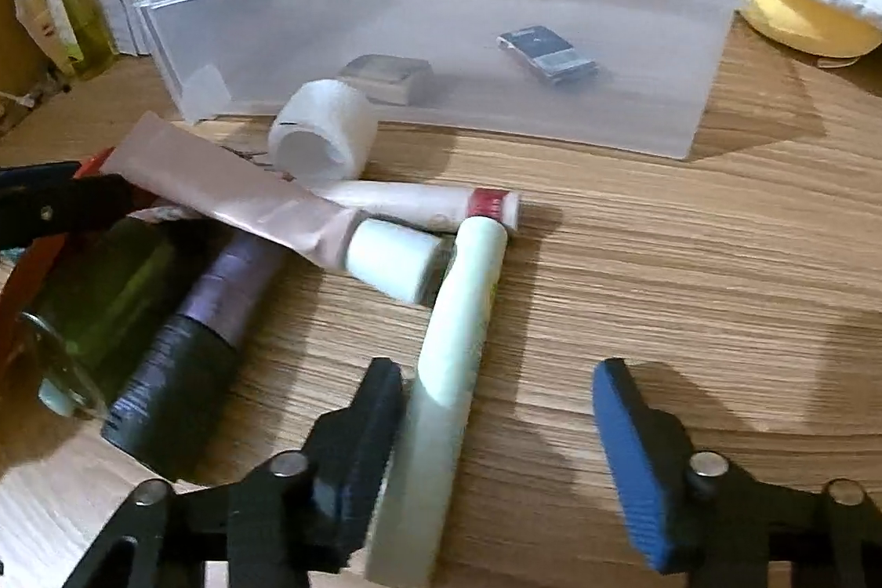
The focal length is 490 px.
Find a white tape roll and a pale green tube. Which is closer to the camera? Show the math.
White tape roll: pixel (321, 136), depth ≈ 15.3 cm
Pale green tube: pixel (413, 508), depth ≈ 10.0 cm
Comparison: 10.0 < 15.3
Answer: pale green tube
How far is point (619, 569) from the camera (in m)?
0.097
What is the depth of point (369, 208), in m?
0.159
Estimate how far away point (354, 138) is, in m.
0.160
